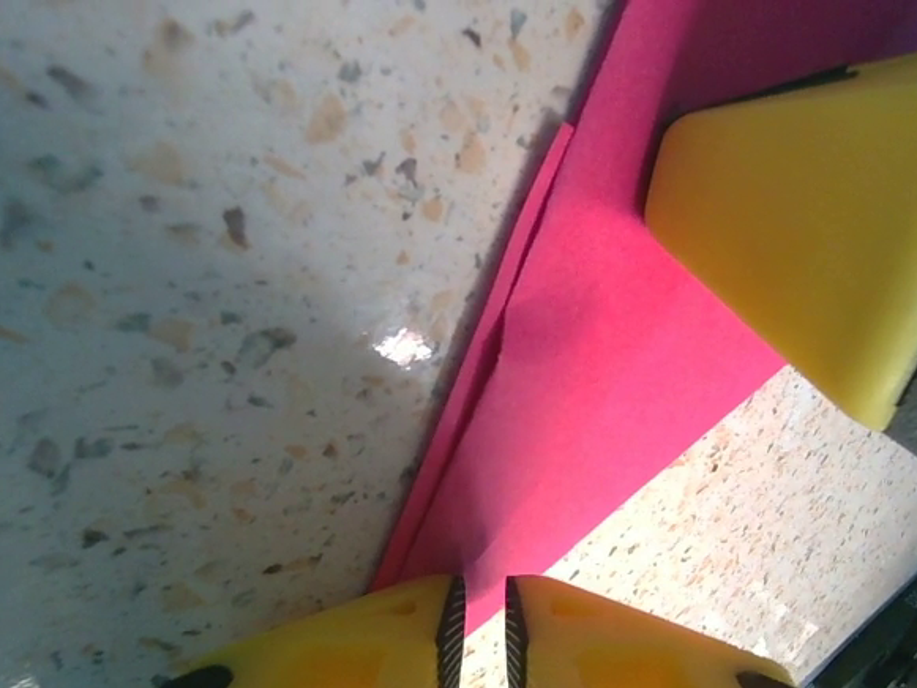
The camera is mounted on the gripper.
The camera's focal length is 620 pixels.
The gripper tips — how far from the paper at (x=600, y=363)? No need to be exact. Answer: 0.04 m.
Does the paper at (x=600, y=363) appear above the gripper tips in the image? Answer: Yes.
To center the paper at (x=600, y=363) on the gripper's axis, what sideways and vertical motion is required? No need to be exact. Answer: Right: 0.02 m; up: 0.03 m.
